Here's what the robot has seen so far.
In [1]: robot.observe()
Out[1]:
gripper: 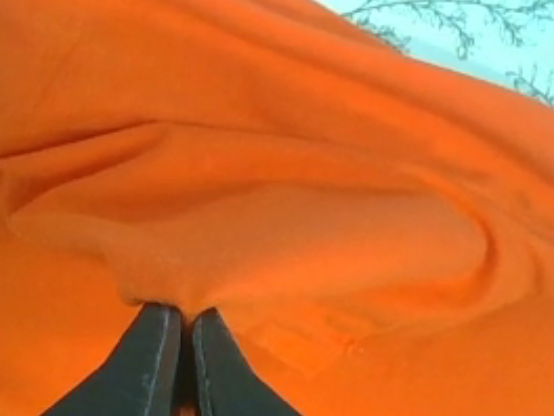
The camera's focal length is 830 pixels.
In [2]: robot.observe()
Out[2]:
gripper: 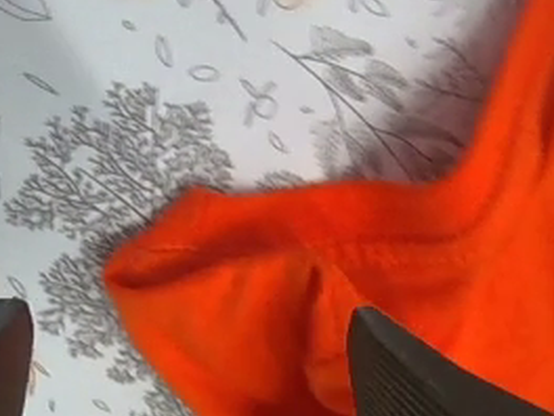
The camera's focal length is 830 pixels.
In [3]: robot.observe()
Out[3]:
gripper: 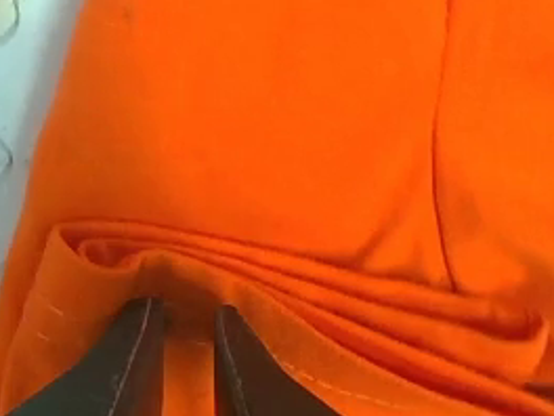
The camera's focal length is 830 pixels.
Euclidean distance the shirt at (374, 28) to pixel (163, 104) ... 39 mm.
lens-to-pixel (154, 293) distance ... 142 mm.
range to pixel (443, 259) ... 169 mm.
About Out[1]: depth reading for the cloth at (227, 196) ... 265 mm.
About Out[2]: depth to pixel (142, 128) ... 211 mm.
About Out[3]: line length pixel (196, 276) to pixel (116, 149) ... 27 mm.
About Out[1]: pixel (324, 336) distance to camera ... 288 mm.
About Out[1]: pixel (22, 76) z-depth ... 234 mm.
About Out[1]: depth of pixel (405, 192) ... 282 mm.
